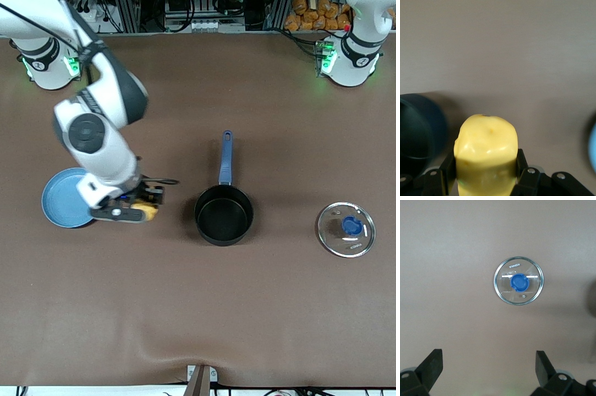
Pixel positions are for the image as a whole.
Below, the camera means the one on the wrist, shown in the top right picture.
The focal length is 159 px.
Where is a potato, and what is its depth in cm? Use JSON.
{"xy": [486, 157], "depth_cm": 13.1}
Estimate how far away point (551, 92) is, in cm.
31.4
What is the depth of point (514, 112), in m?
0.328
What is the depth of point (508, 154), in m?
0.137
